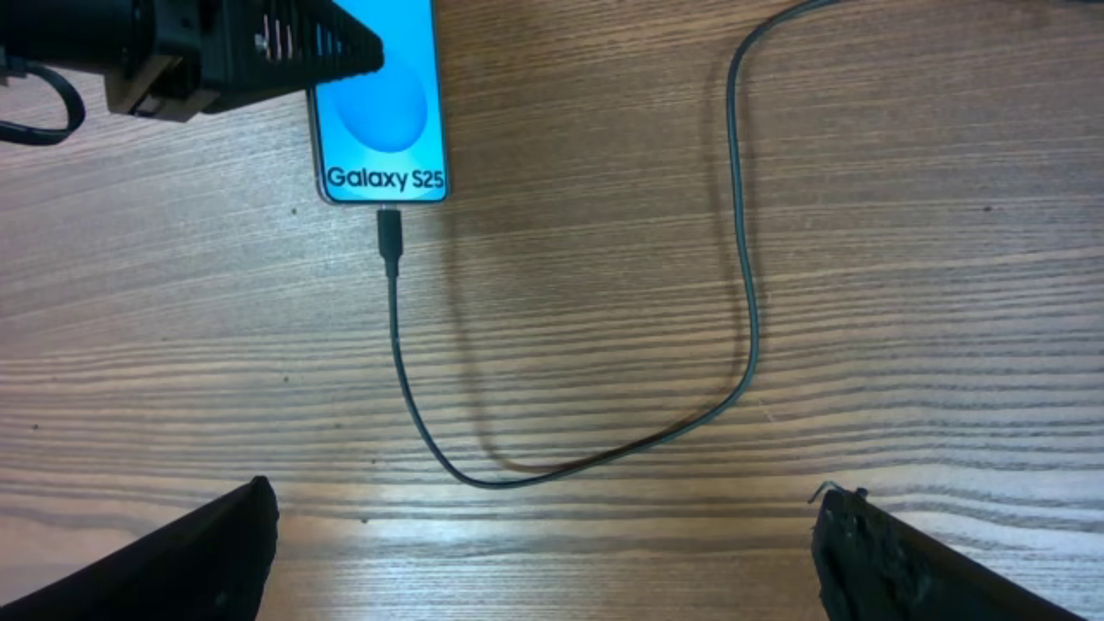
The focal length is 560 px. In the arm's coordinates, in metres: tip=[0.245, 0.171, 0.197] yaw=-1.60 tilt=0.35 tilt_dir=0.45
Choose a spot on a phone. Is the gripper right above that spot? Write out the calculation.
Phone: pixel (376, 114)
Going straight down, the gripper lands at: (613, 330)
Gap right in the picture ≈ -0.121 m
Gap up in the picture ≈ 0.111 m
Picture right, in the arm's axes = (cos(yaw), sin(yaw)) = (cos(-1.60), sin(-1.60)) = (-0.029, -1.000)
Picture up, in the arm's axes = (-sin(yaw), cos(yaw)) = (1.000, -0.029)
Move = gap right · picture right + gap up · picture up = -0.121 · (-0.029, -1.000) + 0.111 · (1.000, -0.029) = (0.115, 0.118) m
Target = tip + move = (0.245, 0.171) + (0.115, 0.118) = (0.360, 0.289) m
Length of the move = √(0.115² + 0.118²) = 0.165 m
Lined up (within 0.02 m)? 0.165 ≥ 0.02, so no
